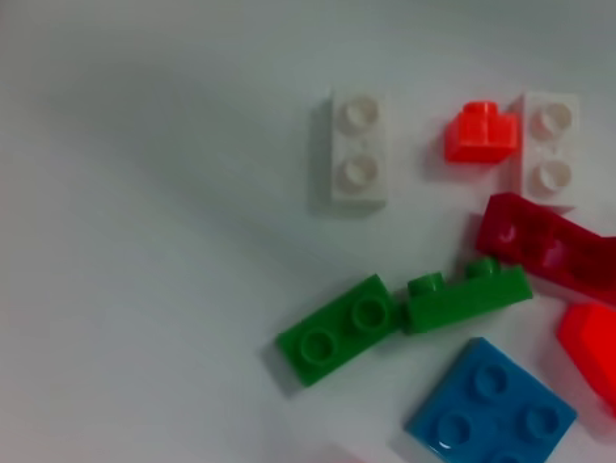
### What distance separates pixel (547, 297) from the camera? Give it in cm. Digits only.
21.7

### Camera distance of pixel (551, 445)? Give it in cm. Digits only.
20.1

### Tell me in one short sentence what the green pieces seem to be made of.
They seem to be made of hard, shiny plastic.

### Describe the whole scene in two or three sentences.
Several toy building bricks in white, green, blue and shades of red lie scattered on a pale, plain surface. Most of them are towards the right and lower right, with some cut off by the edge of the photo. The left side of the surface is mostly empty, with a soft shadow across it.

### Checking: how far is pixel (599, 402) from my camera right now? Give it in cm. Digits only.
21.3

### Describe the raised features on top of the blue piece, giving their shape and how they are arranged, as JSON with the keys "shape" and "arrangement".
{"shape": "round studs", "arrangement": "two-by-two grid"}

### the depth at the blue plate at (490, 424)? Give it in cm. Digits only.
20.1

